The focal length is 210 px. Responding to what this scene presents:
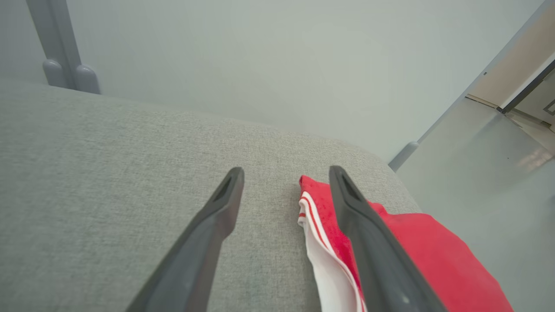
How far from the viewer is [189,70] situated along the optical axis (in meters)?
0.491

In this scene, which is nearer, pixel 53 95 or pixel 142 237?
pixel 142 237

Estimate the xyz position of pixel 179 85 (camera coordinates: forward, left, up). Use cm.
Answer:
(51.4, 23.5, 16.6)

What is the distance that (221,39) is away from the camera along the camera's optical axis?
451 millimetres

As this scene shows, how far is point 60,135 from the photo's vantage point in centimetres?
18.4

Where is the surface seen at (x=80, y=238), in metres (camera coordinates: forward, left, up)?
(0.132, 0.126, -0.054)

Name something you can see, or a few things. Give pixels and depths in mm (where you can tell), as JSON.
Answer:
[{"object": "counter", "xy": [108, 173], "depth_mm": 171}, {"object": "folded red garment", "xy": [433, 247]}]

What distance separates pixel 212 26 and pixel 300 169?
0.367 metres

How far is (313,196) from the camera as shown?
0.198m

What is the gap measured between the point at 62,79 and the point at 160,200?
0.540 meters

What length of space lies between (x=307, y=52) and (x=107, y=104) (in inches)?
15.62

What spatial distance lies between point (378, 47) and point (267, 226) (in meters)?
0.488

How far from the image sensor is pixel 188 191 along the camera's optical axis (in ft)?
0.599

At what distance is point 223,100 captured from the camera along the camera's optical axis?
0.551 metres

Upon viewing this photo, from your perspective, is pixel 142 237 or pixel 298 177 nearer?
pixel 142 237

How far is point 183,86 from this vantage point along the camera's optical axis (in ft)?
1.693

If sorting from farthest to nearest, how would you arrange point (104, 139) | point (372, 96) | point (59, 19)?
point (372, 96), point (59, 19), point (104, 139)

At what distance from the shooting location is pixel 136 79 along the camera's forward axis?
0.493 meters
